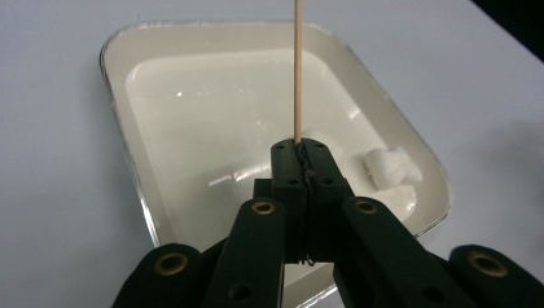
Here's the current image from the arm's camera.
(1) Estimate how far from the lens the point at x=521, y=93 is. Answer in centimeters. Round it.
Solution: 29 centimeters
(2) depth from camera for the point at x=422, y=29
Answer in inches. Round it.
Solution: 12 inches
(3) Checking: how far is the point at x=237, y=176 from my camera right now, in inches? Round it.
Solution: 5 inches
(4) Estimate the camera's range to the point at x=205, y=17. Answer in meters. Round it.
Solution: 0.19 meters
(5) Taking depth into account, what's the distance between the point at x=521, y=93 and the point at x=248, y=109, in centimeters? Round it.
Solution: 30 centimeters
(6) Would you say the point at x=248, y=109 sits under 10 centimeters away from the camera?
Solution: no
